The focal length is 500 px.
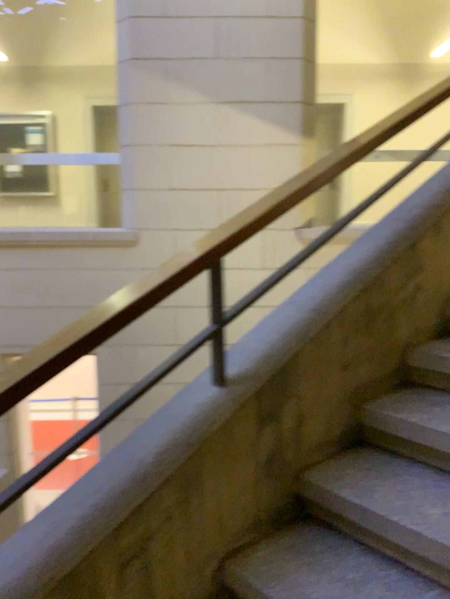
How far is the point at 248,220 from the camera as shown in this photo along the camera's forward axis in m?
1.48

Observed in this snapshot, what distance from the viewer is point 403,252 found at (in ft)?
6.40

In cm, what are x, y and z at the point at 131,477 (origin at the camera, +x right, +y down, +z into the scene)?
(-25, 49, 133)

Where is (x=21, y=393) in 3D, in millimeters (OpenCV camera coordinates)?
(-443, 219, 1099)

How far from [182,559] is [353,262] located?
1.21m

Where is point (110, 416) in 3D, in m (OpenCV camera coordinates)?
(-0.30, 0.33, 1.34)

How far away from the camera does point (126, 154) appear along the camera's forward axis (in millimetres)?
4934

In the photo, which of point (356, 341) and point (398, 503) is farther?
point (356, 341)

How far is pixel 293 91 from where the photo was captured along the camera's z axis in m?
4.82

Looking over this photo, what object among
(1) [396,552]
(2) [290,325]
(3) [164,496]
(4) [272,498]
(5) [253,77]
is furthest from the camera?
(5) [253,77]

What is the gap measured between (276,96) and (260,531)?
13.9ft

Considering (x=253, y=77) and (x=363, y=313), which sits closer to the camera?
(x=363, y=313)

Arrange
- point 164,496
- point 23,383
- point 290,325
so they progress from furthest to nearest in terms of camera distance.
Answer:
point 290,325 > point 164,496 > point 23,383

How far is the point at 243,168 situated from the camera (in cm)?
493

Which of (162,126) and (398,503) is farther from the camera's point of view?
(162,126)

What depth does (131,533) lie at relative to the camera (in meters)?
1.25

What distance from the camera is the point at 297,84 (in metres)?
4.80

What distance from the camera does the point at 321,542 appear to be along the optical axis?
1512mm

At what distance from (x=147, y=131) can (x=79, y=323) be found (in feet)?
13.2

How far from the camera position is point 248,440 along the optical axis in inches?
58.3

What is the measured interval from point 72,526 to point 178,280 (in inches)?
26.4

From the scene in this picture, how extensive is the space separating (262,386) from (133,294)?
19.9 inches

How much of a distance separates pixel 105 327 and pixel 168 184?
393cm
